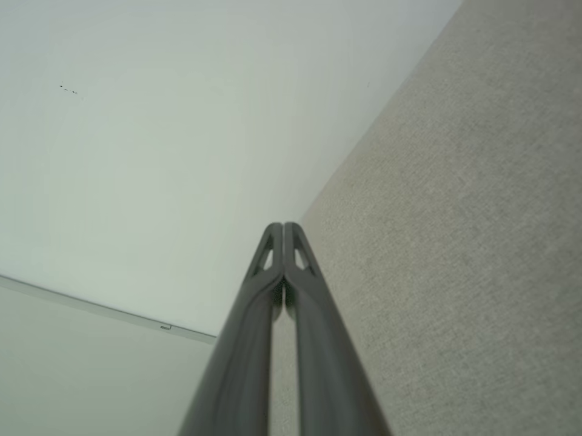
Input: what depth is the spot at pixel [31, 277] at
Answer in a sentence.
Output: From the viewpoint of this photo, the spot at pixel [31, 277] is 0.919 m away.
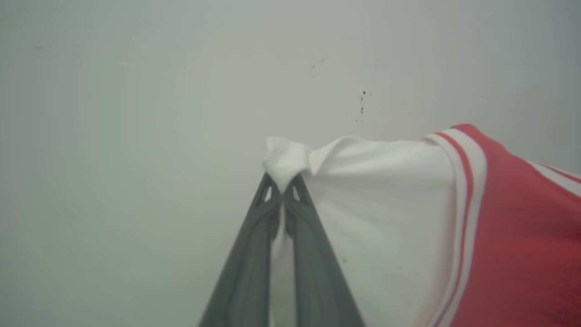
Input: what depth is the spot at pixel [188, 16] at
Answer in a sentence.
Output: From the viewpoint of this photo, the spot at pixel [188, 16] is 0.345 m away.
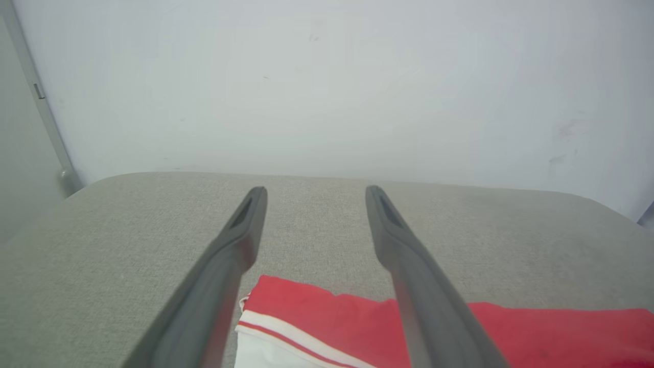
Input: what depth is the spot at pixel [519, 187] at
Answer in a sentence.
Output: From the viewpoint of this photo, the spot at pixel [519, 187] is 0.763 m away.
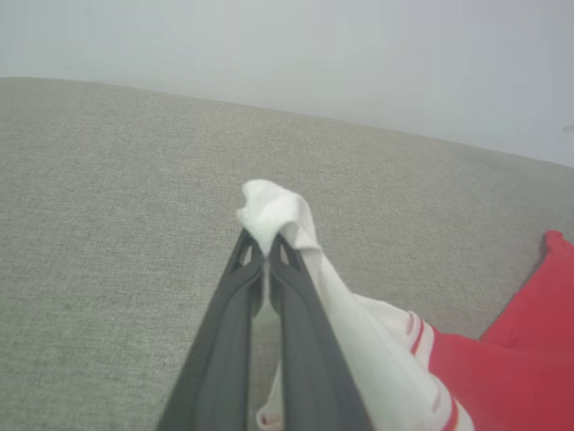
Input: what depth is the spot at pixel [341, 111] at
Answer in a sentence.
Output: From the viewpoint of this photo, the spot at pixel [341, 111] is 0.629 m away.
